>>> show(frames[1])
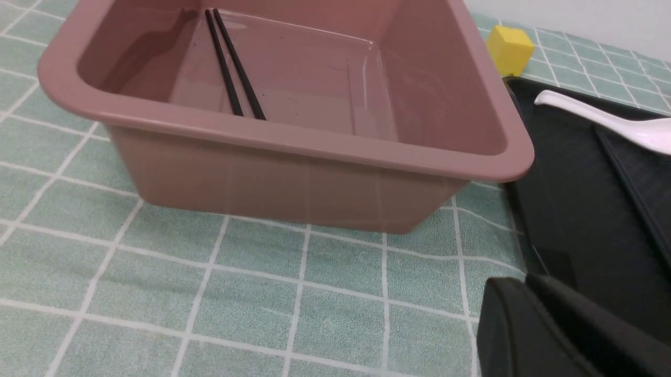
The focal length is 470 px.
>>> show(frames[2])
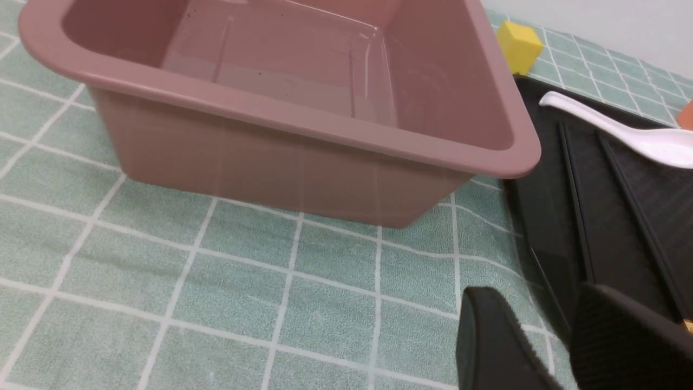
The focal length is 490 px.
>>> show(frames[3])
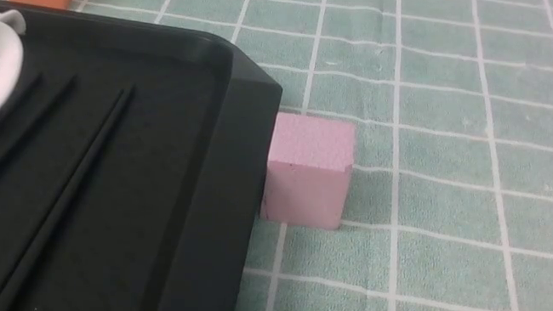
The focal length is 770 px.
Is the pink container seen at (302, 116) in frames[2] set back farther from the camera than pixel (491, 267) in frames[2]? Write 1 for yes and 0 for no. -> 0
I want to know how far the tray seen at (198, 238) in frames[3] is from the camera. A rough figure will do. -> The tray seen at (198, 238) in frames[3] sits about 292 mm away.
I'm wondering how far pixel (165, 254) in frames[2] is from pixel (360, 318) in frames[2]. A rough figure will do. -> Somewhere around 97 mm.
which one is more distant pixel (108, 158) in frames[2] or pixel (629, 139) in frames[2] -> Pixel (629, 139) in frames[2] lies farther out.
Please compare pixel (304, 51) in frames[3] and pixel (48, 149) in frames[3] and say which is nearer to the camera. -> Pixel (48, 149) in frames[3] is the nearer one.
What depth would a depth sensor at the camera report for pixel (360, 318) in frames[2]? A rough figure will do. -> It's roughly 238 mm from the lens.
